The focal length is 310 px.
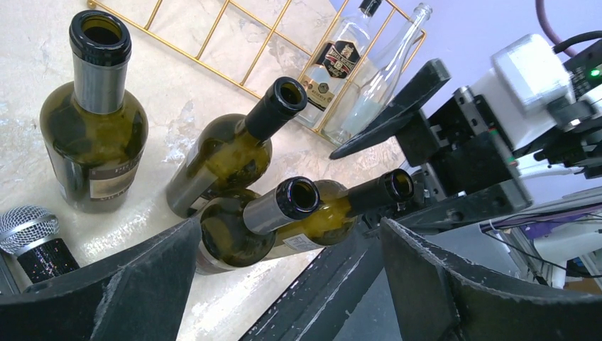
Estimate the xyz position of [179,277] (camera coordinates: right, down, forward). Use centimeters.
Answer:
(-5.0, 4.1, 12.0)

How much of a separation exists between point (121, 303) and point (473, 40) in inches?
31.98

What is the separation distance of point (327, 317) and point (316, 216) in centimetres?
26.2

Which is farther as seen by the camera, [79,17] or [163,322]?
[79,17]

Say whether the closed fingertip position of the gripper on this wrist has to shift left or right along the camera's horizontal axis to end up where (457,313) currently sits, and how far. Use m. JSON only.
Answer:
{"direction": "right", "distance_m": 0.046}

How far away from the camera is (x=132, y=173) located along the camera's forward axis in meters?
0.300

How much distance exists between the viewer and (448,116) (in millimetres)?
246

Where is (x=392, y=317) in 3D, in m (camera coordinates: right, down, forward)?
(0.162, 0.269, 0.567)

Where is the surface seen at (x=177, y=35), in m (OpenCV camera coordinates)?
(-0.225, -0.239, 0.528)

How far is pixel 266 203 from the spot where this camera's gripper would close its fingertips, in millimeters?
71

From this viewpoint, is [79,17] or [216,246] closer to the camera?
[79,17]

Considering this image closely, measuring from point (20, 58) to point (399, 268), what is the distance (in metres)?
0.519

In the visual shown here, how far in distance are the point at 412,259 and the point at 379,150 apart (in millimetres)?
646

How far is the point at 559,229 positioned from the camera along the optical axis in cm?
89.1

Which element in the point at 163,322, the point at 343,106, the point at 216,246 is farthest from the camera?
the point at 343,106

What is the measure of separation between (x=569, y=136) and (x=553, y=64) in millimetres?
129

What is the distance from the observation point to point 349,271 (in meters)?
0.553

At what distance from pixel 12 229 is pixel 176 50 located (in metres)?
0.345

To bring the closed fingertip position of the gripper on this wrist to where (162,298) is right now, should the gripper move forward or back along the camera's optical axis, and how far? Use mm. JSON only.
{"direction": "back", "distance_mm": 42}

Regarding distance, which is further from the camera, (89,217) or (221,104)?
(221,104)

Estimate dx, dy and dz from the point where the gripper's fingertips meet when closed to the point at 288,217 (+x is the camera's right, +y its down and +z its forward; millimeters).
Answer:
(-3, 5, 55)

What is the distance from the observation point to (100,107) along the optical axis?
20.5cm

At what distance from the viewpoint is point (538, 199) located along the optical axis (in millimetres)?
768

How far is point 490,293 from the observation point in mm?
62

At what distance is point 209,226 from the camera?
26.4 cm

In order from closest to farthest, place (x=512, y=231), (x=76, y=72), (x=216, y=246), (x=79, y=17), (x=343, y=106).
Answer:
(x=79, y=17) < (x=76, y=72) < (x=216, y=246) < (x=343, y=106) < (x=512, y=231)
